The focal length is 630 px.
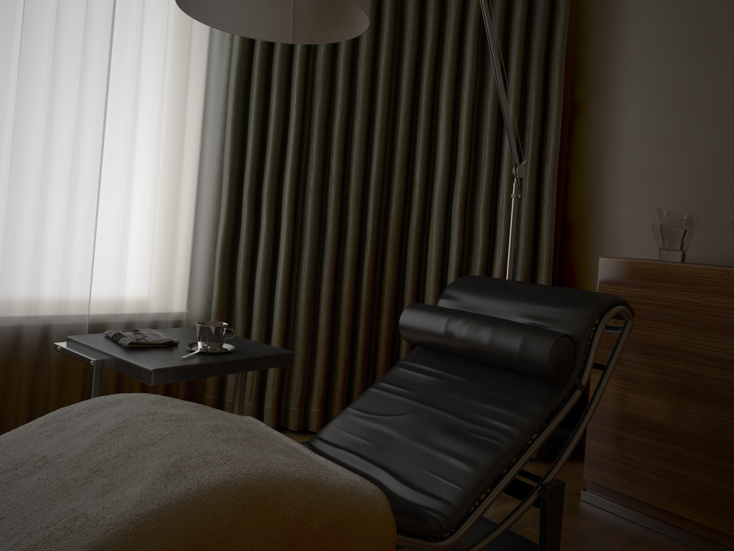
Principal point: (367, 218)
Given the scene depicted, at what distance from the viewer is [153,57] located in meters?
2.76

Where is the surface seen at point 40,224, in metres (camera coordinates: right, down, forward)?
(-1.27, 0.02, 2.46)

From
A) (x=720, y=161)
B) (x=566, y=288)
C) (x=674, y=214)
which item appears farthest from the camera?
(x=720, y=161)

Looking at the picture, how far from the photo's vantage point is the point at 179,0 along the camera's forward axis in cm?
146

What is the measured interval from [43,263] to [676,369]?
2.35 m

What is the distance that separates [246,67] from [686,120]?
1895mm

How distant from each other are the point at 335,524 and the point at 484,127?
202 cm

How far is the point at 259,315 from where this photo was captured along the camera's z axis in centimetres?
282

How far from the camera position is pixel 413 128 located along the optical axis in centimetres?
293

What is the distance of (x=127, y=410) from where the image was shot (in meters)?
1.32

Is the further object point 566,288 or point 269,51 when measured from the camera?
point 269,51

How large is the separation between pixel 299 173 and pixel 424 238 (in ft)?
2.13

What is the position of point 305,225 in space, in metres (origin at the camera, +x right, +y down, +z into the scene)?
(-0.27, 0.03, 2.83)

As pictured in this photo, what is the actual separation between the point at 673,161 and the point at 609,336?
815mm

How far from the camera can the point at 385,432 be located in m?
1.71

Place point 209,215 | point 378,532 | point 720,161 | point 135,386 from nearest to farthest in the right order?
point 378,532 < point 720,161 < point 135,386 < point 209,215

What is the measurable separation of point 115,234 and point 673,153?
7.69 ft

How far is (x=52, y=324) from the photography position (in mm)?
2536

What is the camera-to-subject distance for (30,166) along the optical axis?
246 centimetres

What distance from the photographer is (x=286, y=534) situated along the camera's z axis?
1050 millimetres

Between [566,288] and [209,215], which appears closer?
[566,288]

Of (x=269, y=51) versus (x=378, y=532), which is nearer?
(x=378, y=532)

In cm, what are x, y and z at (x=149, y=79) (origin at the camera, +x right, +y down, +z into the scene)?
(-95, -60, 276)
